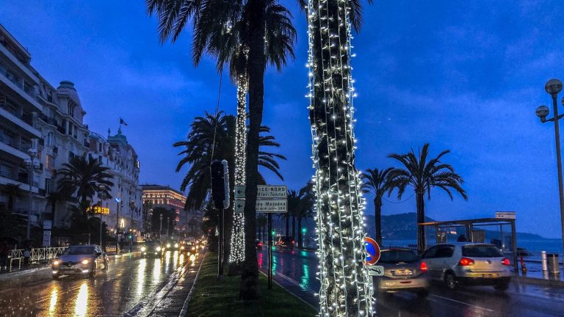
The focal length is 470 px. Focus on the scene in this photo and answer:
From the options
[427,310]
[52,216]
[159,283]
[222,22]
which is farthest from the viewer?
[52,216]

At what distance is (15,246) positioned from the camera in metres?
37.9

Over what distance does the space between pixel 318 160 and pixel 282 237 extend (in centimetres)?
7103

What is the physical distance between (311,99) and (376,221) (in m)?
39.4

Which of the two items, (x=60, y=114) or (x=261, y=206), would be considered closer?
(x=261, y=206)

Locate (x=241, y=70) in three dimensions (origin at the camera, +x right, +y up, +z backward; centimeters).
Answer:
(-160, 350, -1875)

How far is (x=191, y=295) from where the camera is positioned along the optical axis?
14.5 meters

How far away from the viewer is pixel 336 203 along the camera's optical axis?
17.6 ft

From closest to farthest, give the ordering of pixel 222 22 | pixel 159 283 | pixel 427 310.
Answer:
pixel 427 310 → pixel 222 22 → pixel 159 283

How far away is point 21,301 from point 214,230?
3281cm

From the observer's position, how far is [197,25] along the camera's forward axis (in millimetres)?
15680

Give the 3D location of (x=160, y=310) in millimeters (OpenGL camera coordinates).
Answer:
(-3102, -3871, -12000)

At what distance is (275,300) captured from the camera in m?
11.8

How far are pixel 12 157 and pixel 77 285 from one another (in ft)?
113

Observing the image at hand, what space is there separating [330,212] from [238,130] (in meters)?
15.9

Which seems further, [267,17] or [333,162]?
[267,17]

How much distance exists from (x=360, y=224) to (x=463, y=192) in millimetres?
33278

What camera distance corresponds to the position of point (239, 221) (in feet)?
70.2

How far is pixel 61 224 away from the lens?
64.9 metres

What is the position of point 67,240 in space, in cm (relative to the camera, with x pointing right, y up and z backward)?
(-2597, -993, -5703)

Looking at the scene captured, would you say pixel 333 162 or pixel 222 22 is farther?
pixel 222 22

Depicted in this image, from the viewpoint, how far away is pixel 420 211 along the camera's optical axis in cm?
3678

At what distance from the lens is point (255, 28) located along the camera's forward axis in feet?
44.3
